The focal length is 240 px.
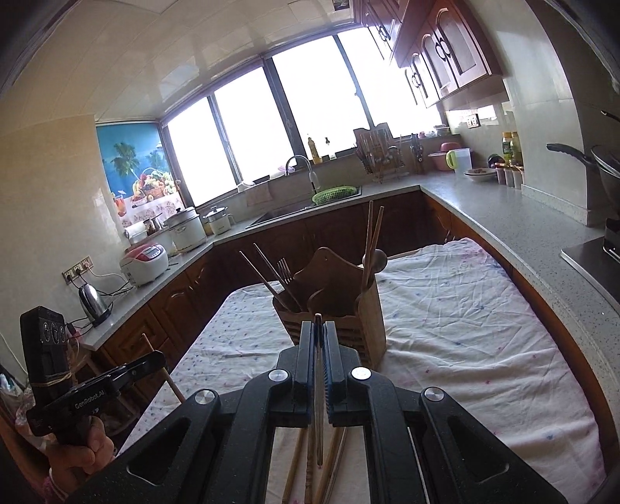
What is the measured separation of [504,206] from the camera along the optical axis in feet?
1.91

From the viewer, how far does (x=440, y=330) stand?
355mm

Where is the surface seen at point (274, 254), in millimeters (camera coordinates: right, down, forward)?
(-285, -82, 1676)

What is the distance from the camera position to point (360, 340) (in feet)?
1.01

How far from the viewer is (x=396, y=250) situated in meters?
1.49

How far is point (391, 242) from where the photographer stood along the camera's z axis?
147.7 centimetres

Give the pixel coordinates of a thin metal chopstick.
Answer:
(319, 388)

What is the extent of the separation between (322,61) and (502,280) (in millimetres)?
2349

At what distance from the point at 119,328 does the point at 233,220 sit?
144.8cm

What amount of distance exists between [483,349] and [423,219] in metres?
1.23

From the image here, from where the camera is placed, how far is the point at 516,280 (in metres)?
0.38

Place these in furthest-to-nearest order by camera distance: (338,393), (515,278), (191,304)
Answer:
(191,304) → (515,278) → (338,393)

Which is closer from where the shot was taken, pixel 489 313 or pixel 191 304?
pixel 489 313

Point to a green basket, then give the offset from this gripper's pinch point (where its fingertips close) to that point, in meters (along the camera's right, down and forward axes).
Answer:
[334, 194], offset (0.130, -0.507, 1.397)

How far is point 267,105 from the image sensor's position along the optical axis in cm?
193.9

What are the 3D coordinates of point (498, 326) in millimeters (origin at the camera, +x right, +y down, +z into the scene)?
(306, 101, 302)

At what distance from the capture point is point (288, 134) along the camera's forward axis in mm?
2036

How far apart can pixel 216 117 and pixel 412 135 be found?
1.96 m

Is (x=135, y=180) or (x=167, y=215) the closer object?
(x=135, y=180)
